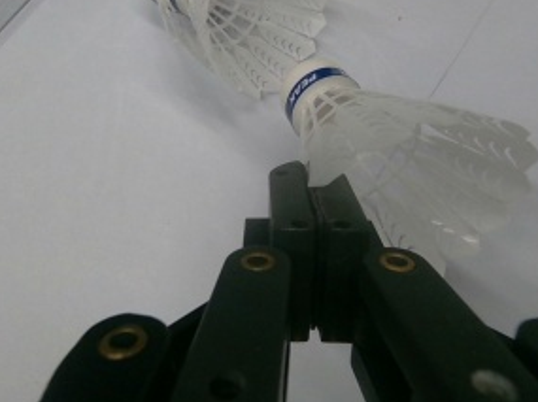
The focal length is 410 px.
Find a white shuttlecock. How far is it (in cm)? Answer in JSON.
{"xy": [242, 6], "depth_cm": 19.4}
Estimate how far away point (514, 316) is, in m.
0.134
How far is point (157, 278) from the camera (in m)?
0.167
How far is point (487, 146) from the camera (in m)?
0.114
